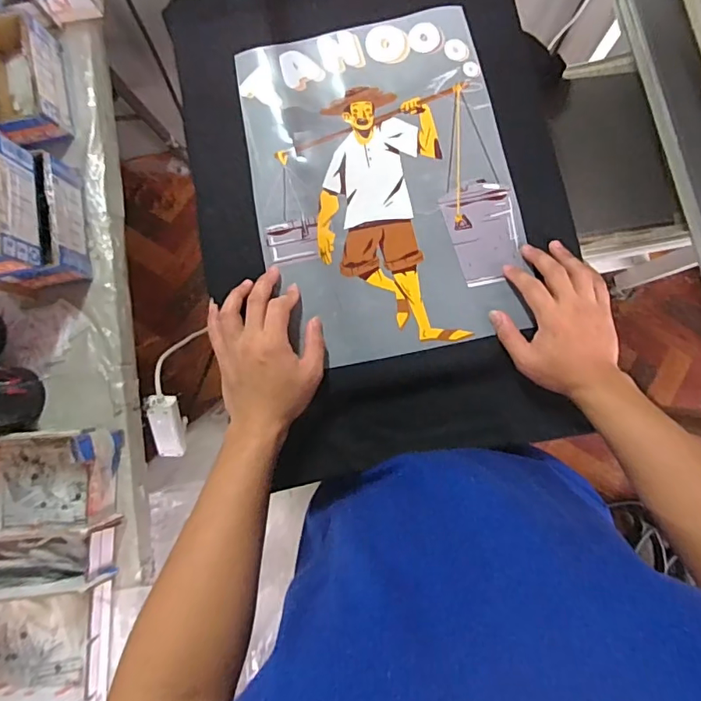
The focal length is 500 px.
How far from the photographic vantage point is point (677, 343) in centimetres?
142.6

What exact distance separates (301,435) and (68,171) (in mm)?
502

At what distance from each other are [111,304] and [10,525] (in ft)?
0.972

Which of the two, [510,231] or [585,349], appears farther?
[510,231]

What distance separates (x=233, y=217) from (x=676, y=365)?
138.0cm

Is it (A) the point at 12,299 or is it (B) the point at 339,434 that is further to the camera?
(A) the point at 12,299

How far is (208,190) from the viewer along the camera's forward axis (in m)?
0.551

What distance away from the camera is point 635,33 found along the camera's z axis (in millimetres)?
560

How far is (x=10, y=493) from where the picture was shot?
0.678m

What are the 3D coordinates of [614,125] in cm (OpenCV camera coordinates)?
(35.7, -30.5, 62.1)

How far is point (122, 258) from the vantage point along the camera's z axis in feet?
2.369

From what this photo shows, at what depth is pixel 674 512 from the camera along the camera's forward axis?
1.326 feet

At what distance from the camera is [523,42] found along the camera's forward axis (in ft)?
1.800

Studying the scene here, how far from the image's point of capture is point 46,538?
0.628 meters

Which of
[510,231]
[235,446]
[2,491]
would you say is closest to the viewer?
[235,446]

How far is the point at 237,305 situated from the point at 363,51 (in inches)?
13.09

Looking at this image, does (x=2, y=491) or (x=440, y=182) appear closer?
(x=440, y=182)

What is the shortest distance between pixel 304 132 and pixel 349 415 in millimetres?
324

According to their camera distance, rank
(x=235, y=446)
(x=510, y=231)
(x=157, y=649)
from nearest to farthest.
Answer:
(x=157, y=649) < (x=235, y=446) < (x=510, y=231)

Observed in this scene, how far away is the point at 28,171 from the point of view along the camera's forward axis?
61.2 centimetres

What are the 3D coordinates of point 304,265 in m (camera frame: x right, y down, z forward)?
(-0.049, -0.096, 0.544)

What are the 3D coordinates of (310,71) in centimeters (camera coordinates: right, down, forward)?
(-4.6, -32.8, 55.3)

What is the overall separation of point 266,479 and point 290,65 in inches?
17.94
